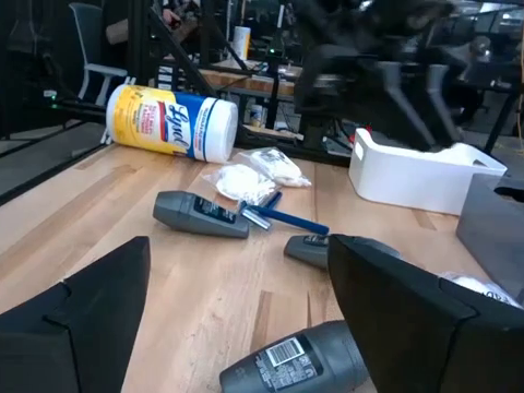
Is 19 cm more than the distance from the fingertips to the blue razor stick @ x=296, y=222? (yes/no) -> no
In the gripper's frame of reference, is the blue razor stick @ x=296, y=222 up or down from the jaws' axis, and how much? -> 13.4 cm down
